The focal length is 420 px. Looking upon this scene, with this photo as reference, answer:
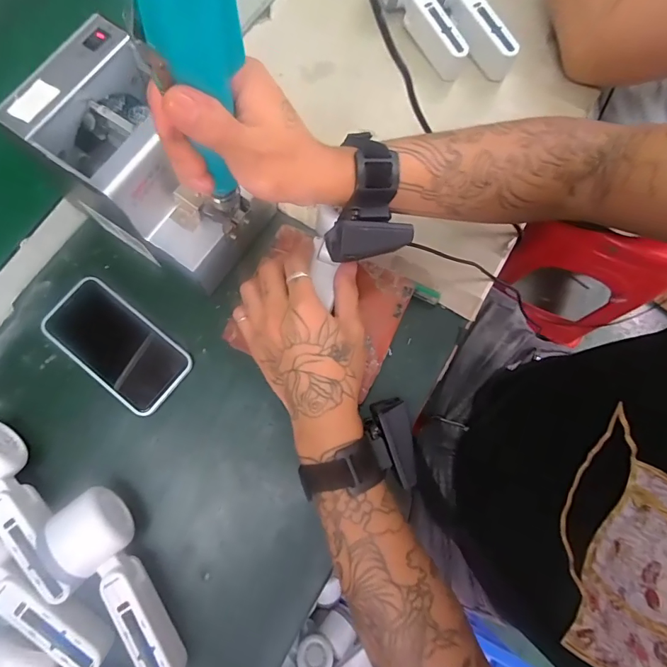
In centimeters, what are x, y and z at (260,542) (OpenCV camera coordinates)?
(-6.7, 18.9, 37.9)

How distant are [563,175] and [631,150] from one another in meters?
0.04

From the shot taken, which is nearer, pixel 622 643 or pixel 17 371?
pixel 622 643

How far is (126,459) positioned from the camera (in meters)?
0.38

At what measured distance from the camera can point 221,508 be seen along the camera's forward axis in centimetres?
38.6

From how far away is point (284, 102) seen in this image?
0.854ft

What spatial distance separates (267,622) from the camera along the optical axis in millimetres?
361

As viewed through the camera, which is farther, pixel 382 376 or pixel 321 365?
pixel 382 376

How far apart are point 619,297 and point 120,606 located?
97.2cm

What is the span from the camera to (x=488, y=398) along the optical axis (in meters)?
0.51

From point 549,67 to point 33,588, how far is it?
0.74m

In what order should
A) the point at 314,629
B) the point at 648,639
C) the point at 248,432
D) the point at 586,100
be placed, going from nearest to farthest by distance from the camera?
the point at 648,639 → the point at 248,432 → the point at 586,100 → the point at 314,629

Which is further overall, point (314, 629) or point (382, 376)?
point (314, 629)

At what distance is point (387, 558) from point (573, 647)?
124 mm

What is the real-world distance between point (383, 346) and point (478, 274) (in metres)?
0.14

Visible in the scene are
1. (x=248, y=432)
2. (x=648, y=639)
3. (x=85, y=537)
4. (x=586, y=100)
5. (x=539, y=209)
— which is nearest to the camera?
(x=648, y=639)

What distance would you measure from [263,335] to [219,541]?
0.642 ft

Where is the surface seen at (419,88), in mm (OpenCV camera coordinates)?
(99, -286, 488)

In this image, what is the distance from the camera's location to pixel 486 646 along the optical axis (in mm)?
668

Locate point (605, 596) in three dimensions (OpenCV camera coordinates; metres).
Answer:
(0.168, 0.164, 0.278)

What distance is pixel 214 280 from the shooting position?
41.7cm

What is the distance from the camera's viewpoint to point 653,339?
386 mm

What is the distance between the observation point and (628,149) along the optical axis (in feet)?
1.04
